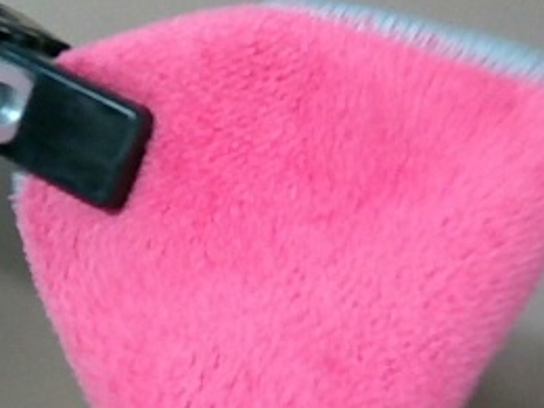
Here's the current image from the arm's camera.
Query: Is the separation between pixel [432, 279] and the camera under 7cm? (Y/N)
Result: N
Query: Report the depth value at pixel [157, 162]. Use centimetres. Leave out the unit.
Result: 16.8
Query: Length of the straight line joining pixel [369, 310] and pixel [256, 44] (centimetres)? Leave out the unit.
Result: 6.0
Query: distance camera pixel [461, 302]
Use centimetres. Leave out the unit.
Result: 14.6
